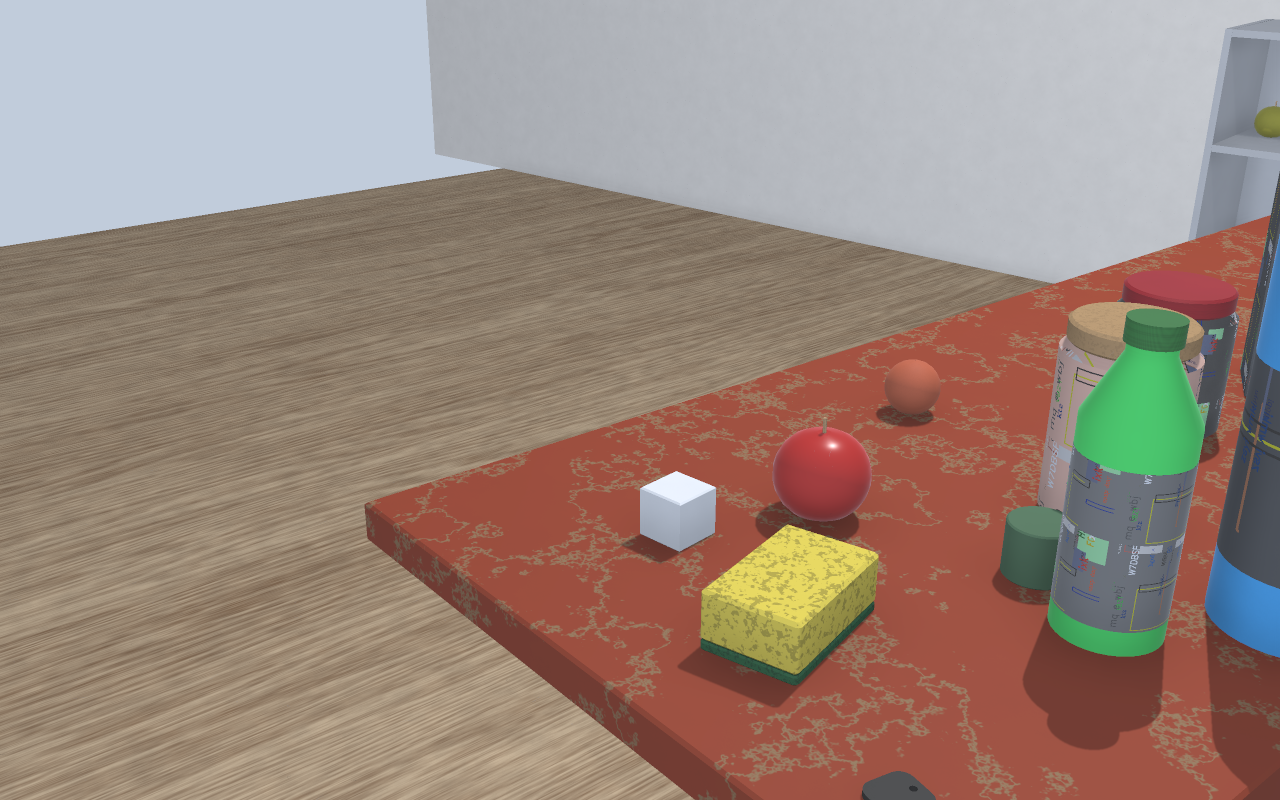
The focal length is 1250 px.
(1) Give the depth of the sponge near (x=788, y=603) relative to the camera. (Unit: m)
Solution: 0.650
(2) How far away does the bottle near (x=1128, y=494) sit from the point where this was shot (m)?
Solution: 0.637
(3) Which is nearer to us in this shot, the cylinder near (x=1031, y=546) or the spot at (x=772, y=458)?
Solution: cylinder near (x=1031, y=546)
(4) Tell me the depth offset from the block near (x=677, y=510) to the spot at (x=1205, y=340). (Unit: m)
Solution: 0.125
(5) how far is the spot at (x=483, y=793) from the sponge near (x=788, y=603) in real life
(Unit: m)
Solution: 1.322
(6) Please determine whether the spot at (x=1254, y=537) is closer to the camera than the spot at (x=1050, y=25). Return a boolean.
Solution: True
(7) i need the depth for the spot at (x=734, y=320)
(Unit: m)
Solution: 3.834
